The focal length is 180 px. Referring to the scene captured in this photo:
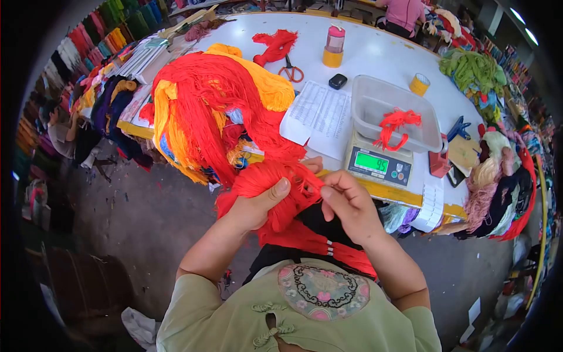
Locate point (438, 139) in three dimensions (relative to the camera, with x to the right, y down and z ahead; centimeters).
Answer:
(39.8, -8.4, 36.6)

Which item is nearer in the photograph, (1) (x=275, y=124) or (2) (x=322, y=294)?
(2) (x=322, y=294)

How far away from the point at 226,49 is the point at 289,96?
26.5 cm

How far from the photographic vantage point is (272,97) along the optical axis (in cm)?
52.8

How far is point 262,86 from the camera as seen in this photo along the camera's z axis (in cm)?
51.1

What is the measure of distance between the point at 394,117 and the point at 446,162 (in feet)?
0.814

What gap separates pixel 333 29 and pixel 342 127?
392 mm

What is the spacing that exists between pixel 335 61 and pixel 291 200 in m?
0.632

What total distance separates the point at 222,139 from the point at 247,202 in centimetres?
30.6

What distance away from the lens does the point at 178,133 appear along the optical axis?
17.66 inches

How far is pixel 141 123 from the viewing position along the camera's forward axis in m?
0.556

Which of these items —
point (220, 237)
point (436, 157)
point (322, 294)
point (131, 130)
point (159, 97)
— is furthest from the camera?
point (131, 130)

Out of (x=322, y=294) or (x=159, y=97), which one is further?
(x=159, y=97)

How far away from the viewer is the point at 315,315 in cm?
18.9

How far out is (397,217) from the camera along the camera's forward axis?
79.0cm

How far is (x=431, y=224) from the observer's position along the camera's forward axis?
0.434 m

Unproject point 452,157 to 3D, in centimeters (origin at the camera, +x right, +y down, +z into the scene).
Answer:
(61.9, -5.1, 48.9)

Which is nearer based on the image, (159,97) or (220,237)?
(220,237)

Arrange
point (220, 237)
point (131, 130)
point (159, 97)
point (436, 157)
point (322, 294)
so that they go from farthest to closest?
point (131, 130)
point (436, 157)
point (159, 97)
point (220, 237)
point (322, 294)

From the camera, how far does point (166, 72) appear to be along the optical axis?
370 mm

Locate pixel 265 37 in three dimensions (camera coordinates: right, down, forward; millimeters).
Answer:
(-132, -676, 735)

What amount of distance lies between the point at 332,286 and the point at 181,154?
517mm

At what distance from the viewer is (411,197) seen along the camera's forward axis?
446mm
